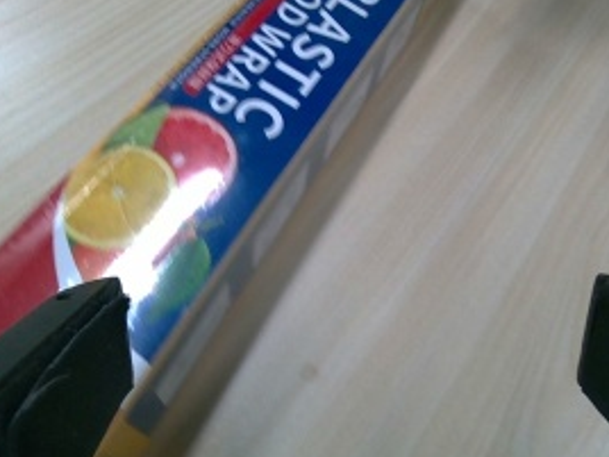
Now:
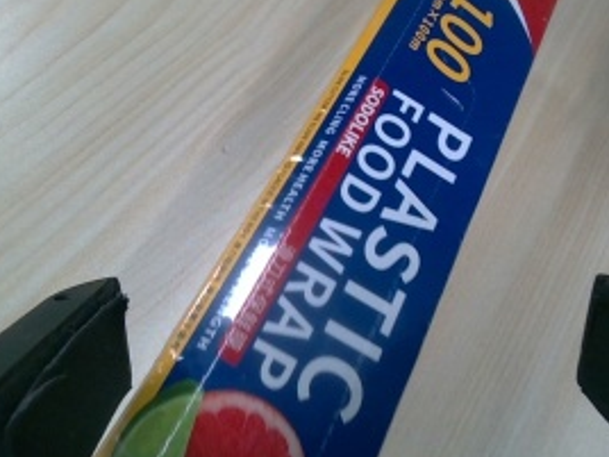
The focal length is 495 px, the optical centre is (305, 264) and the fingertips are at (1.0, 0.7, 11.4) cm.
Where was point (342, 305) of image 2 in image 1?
[273, 74]
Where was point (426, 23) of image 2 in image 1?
out of view
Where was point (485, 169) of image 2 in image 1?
[388, 9]
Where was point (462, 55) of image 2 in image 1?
out of view
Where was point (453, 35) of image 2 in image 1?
out of view
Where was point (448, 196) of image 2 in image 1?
[361, 25]
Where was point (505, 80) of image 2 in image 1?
out of view
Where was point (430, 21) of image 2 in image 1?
out of view
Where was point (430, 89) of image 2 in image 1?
out of view
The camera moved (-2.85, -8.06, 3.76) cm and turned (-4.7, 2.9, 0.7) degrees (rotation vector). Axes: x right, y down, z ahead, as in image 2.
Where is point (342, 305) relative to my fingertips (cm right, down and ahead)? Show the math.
Match in image 1: (273, 74)
Lens distortion: small
Without the rotation = (273, 74) rotated by (4.7, -2.9, -0.7) degrees = (243, 25)
Disparity in y = 25 - 305 = -280 px
Pixels from centre = 25 - 264 = -239 px
Depth = (focal length * move down - pixels from centre * move ahead) / disparity = (495 * (-8.06) - (-239) * 3.76) / (-280) = (-3989.7 - (-898.64)) / (-280) = -3091.06 / (-280) = 11.0 cm
Right of the camera = (x - centre x) * depth / focal length = (342 - 305) * 11.0 / 495 = 0.8 cm
Down from the camera = (y - centre y) * depth / focal length = (305 - 264) * 11.0 / 495 = 0.9 cm
Offset = (right, down, depth) - fingertips = (0.8, 0.9, 11.0) - (1.0, 0.7, 11.4) = (-0.2, 0.2, -0.4) cm
Between the fingers? yes
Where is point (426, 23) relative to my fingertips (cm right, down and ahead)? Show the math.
Match in image 1: out of view, so can't triangulate
Depth by eye: about 14.5 cm
Right of the camera = (x - centre x) * depth / focal length = (426 - 305) * 14.5 / 495 = 3.5 cm
Down from the camera = (y - centre y) * depth / focal length = (23 - 264) * 14.5 / 495 = -7.1 cm
Offset = (right, down, depth) - fingertips = (3.5, -7.1, 14.5) - (1.0, 0.7, 11.4) = (2.5, -7.8, 3.1) cm
Between the fingers? no
